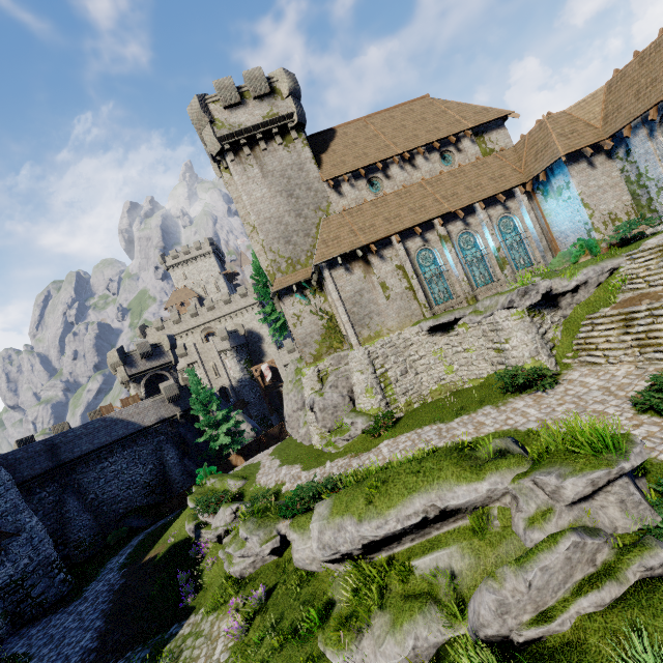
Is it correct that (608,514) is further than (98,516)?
No

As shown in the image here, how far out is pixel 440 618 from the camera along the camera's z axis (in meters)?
7.83

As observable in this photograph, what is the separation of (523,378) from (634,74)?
1806cm

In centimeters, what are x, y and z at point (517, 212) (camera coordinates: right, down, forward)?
(1231, -786, 2195)

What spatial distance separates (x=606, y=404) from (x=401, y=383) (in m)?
9.79

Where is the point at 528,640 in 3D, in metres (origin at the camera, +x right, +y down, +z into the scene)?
(3.53, 5.53, 5.93)

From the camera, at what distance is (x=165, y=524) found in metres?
26.8

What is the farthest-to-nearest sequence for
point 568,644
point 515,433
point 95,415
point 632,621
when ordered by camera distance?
point 95,415 > point 515,433 > point 568,644 > point 632,621

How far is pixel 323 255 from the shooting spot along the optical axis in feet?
66.7

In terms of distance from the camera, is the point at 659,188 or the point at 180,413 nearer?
the point at 659,188

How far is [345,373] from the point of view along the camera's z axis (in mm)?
21891

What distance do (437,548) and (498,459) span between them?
2914 millimetres

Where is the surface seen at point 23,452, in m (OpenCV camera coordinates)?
(-24.84, 9.73, 26.72)

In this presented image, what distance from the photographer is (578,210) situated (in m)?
19.5

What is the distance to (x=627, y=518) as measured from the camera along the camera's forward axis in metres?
6.68

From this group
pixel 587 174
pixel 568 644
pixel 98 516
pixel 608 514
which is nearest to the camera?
pixel 568 644

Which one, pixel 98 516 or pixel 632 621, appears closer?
pixel 632 621

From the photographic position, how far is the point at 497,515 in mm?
8445

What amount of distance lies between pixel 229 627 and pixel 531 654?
36.0ft

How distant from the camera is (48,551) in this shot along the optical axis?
75.4 ft

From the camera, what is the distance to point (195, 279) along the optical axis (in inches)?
2744

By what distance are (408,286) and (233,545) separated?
1662 centimetres

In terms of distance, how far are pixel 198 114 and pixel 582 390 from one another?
27235 millimetres
